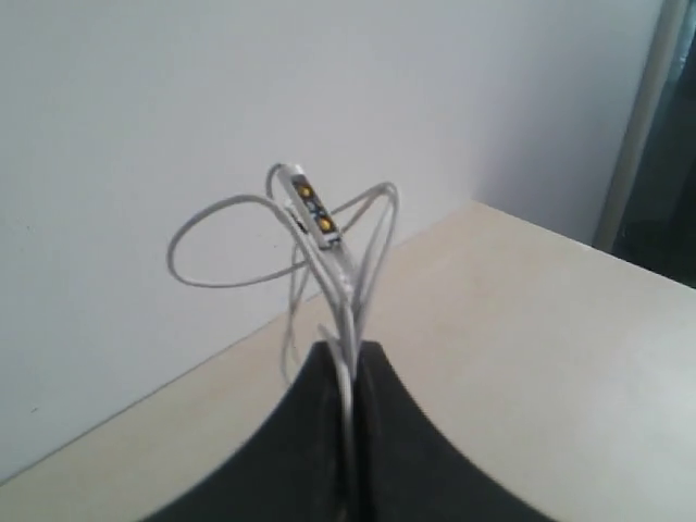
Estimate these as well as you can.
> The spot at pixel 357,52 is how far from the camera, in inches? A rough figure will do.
About 18 inches
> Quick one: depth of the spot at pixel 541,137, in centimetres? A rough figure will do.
About 81 centimetres
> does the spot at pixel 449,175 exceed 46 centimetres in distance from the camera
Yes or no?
Yes
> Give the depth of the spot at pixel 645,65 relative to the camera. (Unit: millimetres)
About 1011 millimetres
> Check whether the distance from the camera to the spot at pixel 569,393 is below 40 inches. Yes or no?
Yes
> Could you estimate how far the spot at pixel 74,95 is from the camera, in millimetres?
About 311 millimetres
